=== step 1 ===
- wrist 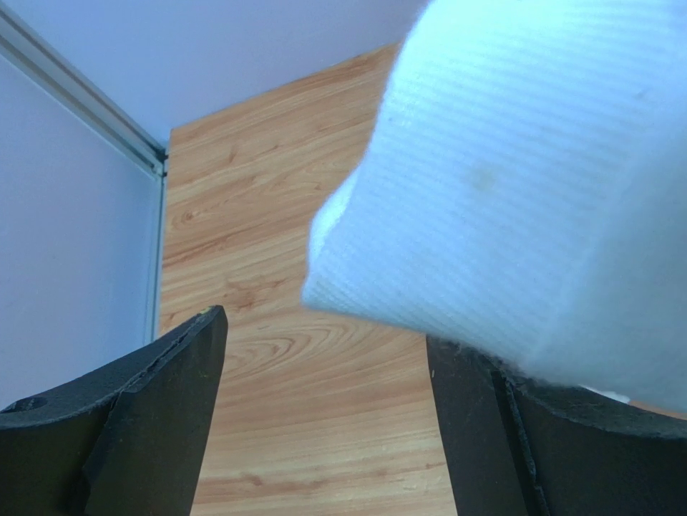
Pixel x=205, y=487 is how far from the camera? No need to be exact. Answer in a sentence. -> Pixel x=205, y=487 lies at roughly 405 millimetres from the camera.
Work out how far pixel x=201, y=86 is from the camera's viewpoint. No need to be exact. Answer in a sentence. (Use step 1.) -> The scene depth at pixel x=201, y=86 is 568 millimetres.
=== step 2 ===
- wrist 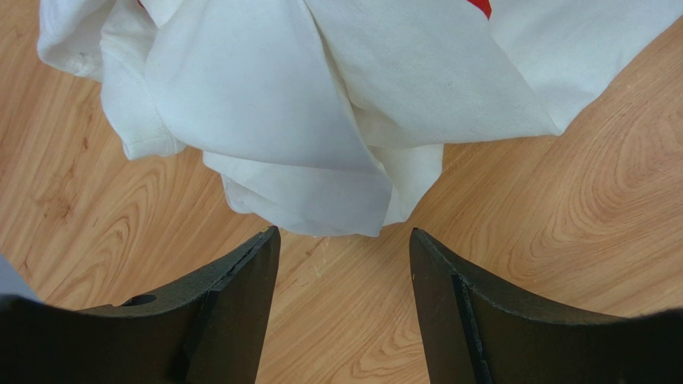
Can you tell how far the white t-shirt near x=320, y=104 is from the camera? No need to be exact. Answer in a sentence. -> The camera's distance to the white t-shirt near x=320, y=104 comes out to 126 millimetres.
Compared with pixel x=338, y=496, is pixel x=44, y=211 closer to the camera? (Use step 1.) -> No.
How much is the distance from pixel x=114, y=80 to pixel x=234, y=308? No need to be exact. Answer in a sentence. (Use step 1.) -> Taking depth into account, pixel x=114, y=80 and pixel x=234, y=308 are 316 millimetres apart.
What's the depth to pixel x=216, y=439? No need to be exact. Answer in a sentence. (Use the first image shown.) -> Measured from the camera, pixel x=216, y=439 is 420 millimetres away.
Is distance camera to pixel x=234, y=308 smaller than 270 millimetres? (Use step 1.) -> No.
